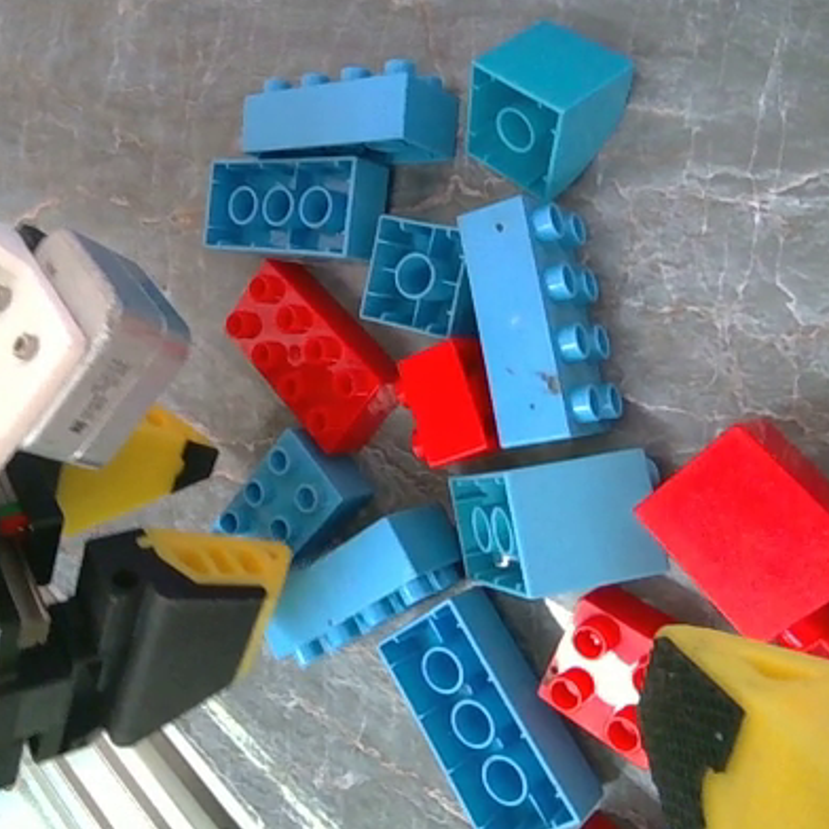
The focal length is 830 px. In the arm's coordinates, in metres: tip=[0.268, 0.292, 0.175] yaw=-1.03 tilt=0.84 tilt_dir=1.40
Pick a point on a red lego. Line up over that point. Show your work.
Red lego: at (328, 371)
Going straight down, the gripper lands at: (660, 526)
Offset right in the picture ~ -0.106 m
Offset up in the picture ~ 0.038 m
Picture right, in the arm's axes = (cos(yaw), sin(yaw)) = (cos(-1.03), sin(-1.03)) = (0.515, -0.857)
Picture up, in the arm's axes = (-sin(yaw), cos(yaw)) = (0.857, 0.515)
Move = offset right * picture right + offset up * picture up = -0.106 * (0.515, -0.857) + 0.038 * (0.857, 0.515) = (-0.022, 0.110) m
Target = tip + move = (0.268, 0.292) + (-0.022, 0.110) = (0.246, 0.402) m
Length of the move = sqrt((-0.022)**2 + 0.110**2) = 0.112 m
Lined up before moving (within 0.02 m)? 0.112 >= 0.02, so no
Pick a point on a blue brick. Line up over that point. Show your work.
Blue brick: at (527, 787)
Going straight down, the gripper lands at: (660, 526)
Offset right in the picture ~ -0.038 m
Offset up in the picture ~ -0.074 m
Picture right, in the arm's axes = (cos(yaw), sin(yaw)) = (cos(-1.03), sin(-1.03)) = (0.515, -0.857)
Picture up, in the arm's axes = (-sin(yaw), cos(yaw)) = (0.857, 0.515)
Move = offset right * picture right + offset up * picture up = -0.038 * (0.515, -0.857) + (-0.074) * (0.857, 0.515) = (-0.083, -0.006) m
Target = tip + move = (0.268, 0.292) + (-0.083, -0.006) = (0.185, 0.286) m
Length of the move = sqrt((-0.083)**2 + (-0.006)**2) = 0.083 m
Lined up before moving (within 0.02 m)? 0.083 >= 0.02, so no
